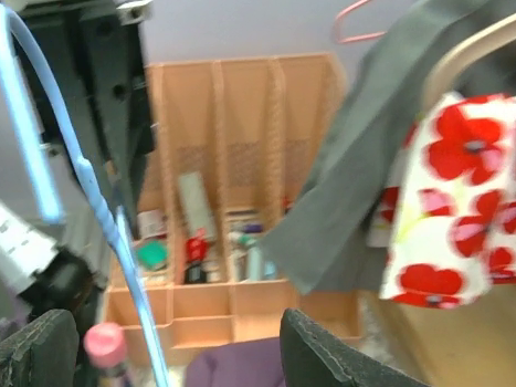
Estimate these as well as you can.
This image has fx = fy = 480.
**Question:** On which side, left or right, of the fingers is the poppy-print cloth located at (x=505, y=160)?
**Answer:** right

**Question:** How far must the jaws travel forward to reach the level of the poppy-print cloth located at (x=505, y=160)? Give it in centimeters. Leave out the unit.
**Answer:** 19.8

